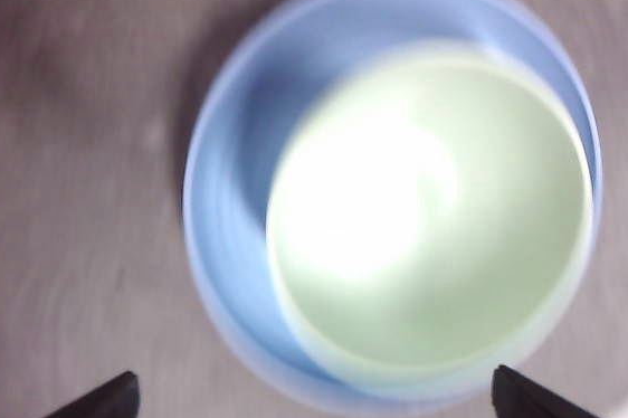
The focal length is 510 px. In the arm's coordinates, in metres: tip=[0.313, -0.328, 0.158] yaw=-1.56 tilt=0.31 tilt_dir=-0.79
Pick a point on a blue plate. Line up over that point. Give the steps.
Blue plate: at (317, 36)
Spot straight below the gripper: (263, 285)
Error right in the image ≈ 0.025 m
Error up in the image ≈ 0.111 m
Image right, in the arm's axes = (cos(yaw), sin(yaw)) = (cos(-1.56), sin(-1.56)) = (0.011, -1.000)
Image up, in the arm's axes = (-sin(yaw), cos(yaw)) = (1.000, 0.011)
Move = error right × image right + error up × image up = 0.025 × (0.011, -1.000) + 0.111 × (1.000, 0.011) = (0.111, -0.024) m
Goal = tip + move = (0.313, -0.328) + (0.111, -0.024) = (0.424, -0.352) m
Length of the move = √(0.111² + (-0.024)²) = 0.114 m
Lined up before the move (within 0.02 m)? 0.114 ≥ 0.02, so no
